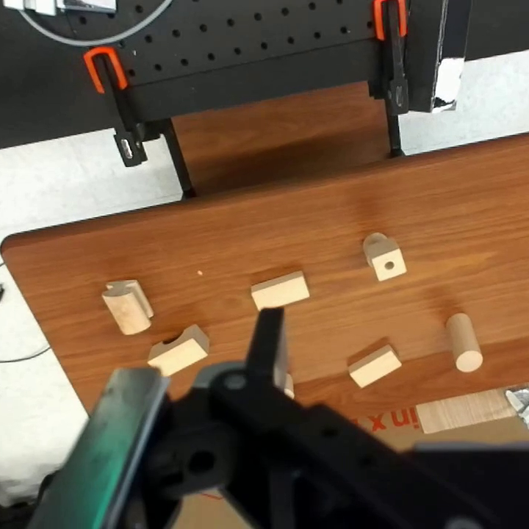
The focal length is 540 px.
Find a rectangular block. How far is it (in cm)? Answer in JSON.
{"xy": [282, 291], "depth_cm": 59.3}
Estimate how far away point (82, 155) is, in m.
1.270
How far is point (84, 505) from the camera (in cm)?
8.0
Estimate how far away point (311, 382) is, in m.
0.685
